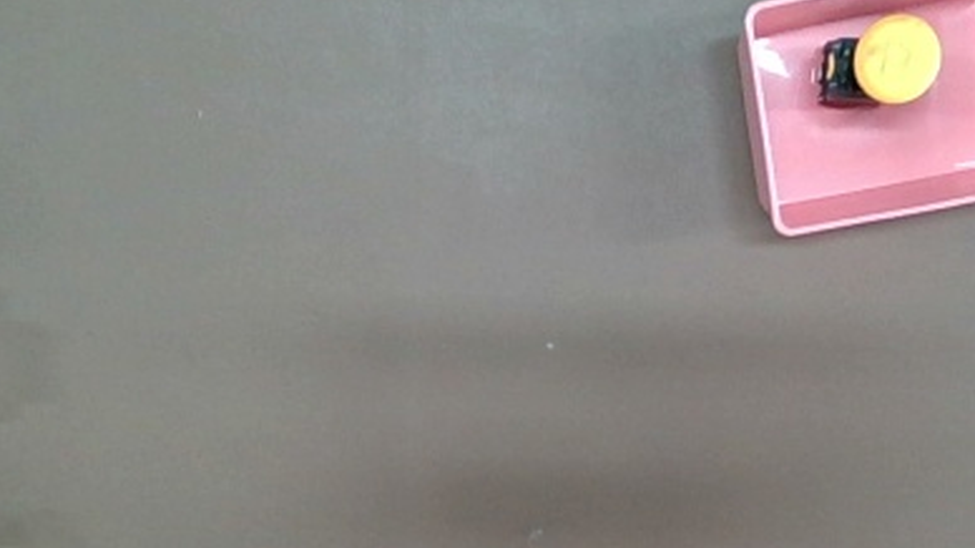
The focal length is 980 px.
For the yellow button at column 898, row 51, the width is 3.9 cm.
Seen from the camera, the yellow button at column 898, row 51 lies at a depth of 43.9 cm.
